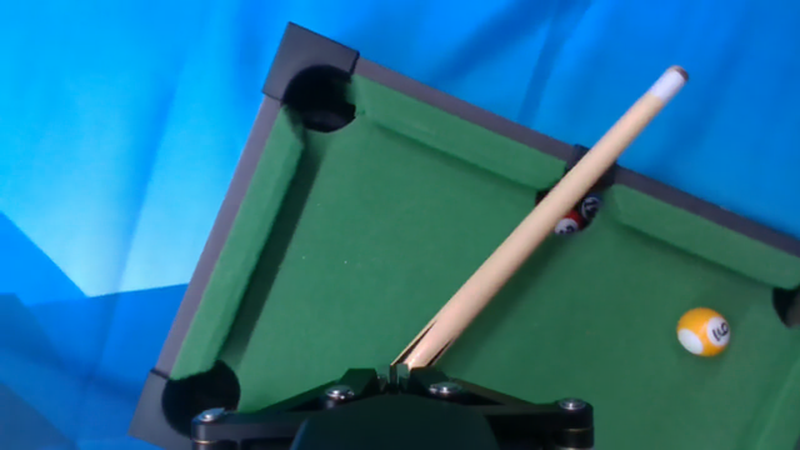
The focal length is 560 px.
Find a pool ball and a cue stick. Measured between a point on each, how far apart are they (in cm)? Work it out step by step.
Pool ball: at (704, 329), depth ≈ 30.9 cm
Cue stick: at (459, 311), depth ≈ 27.9 cm
Offset across the image ≈ 13.7 cm
Depth offset = 30.9 − 27.9 = 3.0 cm
Distance = √(offset across the image² + depth offset²) = √(13.7² + 3.0²) = 14.0 cm
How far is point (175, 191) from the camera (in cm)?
36.8
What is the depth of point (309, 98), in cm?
30.8
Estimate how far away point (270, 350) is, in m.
0.32
